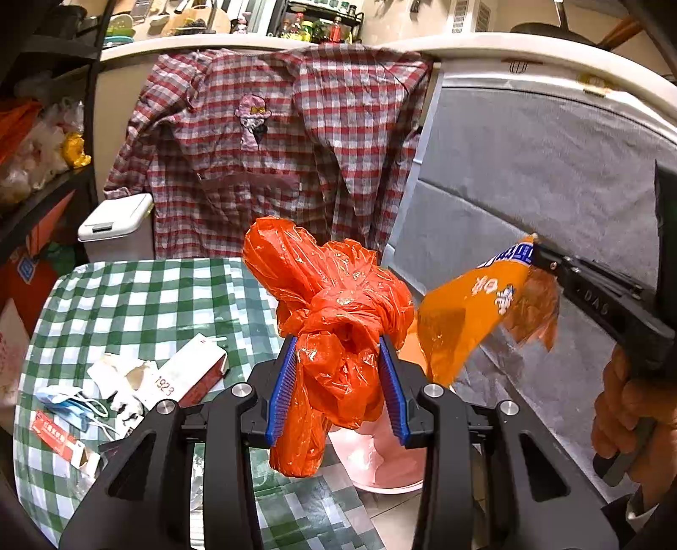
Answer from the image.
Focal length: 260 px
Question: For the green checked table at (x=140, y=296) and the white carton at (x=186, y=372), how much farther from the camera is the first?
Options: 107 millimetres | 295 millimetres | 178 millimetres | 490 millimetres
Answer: 107 millimetres

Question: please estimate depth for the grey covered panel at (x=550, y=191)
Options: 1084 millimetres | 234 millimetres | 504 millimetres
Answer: 234 millimetres

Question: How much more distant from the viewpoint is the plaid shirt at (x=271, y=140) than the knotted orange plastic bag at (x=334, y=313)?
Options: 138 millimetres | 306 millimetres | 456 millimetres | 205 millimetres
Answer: 456 millimetres

